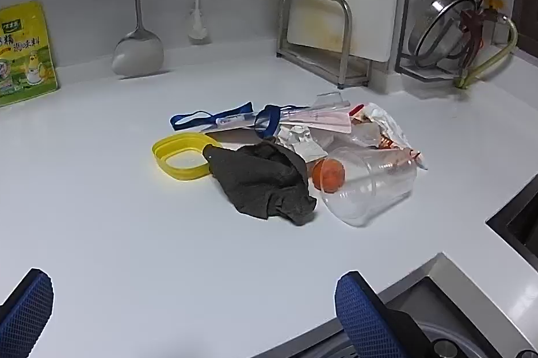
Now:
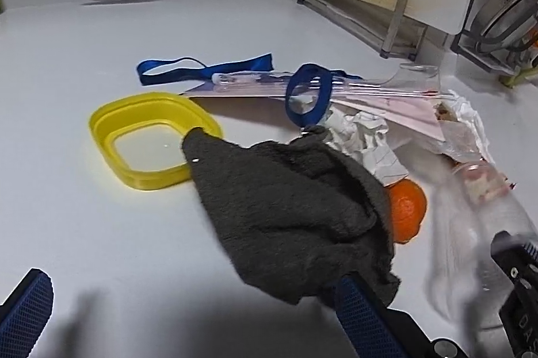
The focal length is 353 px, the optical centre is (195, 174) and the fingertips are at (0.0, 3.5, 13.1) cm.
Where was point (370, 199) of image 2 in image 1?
[292, 163]
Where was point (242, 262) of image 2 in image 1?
[237, 203]
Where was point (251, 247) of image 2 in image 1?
[240, 194]
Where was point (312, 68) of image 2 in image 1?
[270, 106]
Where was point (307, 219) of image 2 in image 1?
[263, 175]
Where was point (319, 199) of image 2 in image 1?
[267, 166]
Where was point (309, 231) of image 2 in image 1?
[267, 183]
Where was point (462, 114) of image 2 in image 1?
[374, 116]
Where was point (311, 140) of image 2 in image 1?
[264, 142]
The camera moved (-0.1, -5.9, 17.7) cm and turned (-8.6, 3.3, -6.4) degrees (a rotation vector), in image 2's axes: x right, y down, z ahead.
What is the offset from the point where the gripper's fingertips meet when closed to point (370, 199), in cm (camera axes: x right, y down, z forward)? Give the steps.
Match in image 1: (292, 163)
Lens distortion: too large to triangulate
Depth: about 13.5 cm
Right of the camera: about 7.3 cm
Down from the camera: about 1.1 cm
Offset = (right, down, depth) - fingertips = (7.3, 1.1, 13.5) - (0.0, 3.5, 13.1) = (7.3, -2.4, 0.4) cm
Would the fingertips close on that exact spot? no
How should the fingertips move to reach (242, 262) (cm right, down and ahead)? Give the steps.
Match in image 1: (237, 203)
Lens distortion: small
Without the rotation = (237, 203) rotated by (8.6, -3.3, 6.4) degrees = (216, 153)
Parallax in y = 153 - 262 = -109 px
Pixels from centre = 153 - 174 = -21 px
Depth = (focal length * move down - pixels from centre * move ahead) / parallax = (353 * (-5.9) - (-21) * 17.7) / (-109) = (-2082.7 - (-371.7)) / (-109) = -1711 / (-109) = 15.7 cm
Right of the camera = (x - centre x) * depth / focal length = (242 - 195) * 15.7 / 353 = 2.1 cm
Down from the camera = (y - centre y) * depth / focal length = (262 - 174) * 15.7 / 353 = 3.9 cm
Offset = (right, down, depth) - fingertips = (2.1, 3.9, 15.7) - (0.0, 3.5, 13.1) = (2.1, 0.4, 2.6) cm
Would the fingertips close on that exact spot? no
